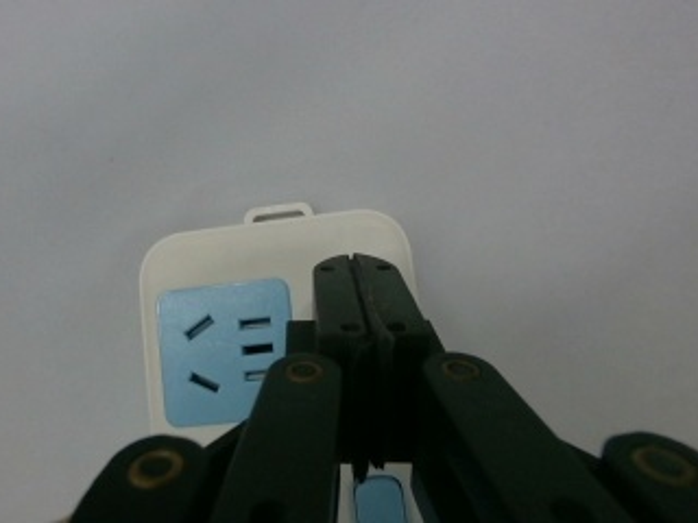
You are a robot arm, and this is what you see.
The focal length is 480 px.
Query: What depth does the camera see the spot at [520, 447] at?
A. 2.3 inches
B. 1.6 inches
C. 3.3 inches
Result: A. 2.3 inches
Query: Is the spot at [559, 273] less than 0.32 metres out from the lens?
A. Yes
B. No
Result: A. Yes
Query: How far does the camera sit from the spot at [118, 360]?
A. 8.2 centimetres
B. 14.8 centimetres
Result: B. 14.8 centimetres
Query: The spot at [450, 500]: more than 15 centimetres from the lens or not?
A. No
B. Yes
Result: A. No
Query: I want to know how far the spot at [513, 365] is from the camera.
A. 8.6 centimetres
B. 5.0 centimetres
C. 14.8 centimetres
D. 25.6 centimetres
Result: C. 14.8 centimetres
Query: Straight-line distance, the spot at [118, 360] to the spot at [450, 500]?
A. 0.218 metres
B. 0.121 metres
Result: B. 0.121 metres
